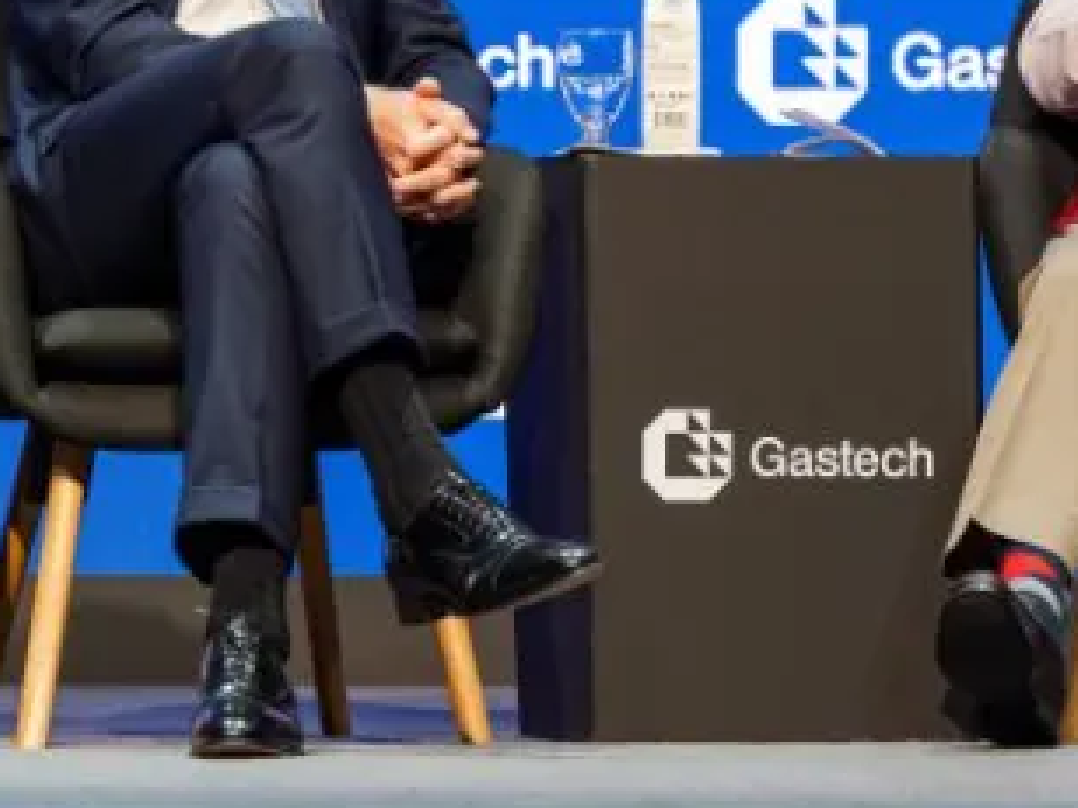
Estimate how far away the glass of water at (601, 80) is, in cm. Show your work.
Edge pixels: (595, 26), (596, 149)
Actual span ≈ 12.9 cm
Span in pixels = √((596 - 595)² + (149 - 26)²) = 123 px
Focal length ≈ 8930 px
Depth = focal length × actual span / span in pixels = 8930 × 12.9 / 123 = 936.6 cm
